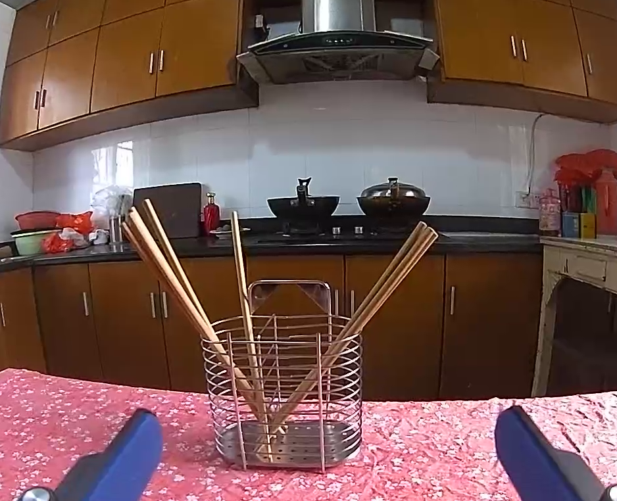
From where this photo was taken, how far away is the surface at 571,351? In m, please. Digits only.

1.08

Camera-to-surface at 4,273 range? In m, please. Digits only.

1.48

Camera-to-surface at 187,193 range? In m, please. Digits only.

2.10

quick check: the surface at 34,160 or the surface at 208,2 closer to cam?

surface at 208,2

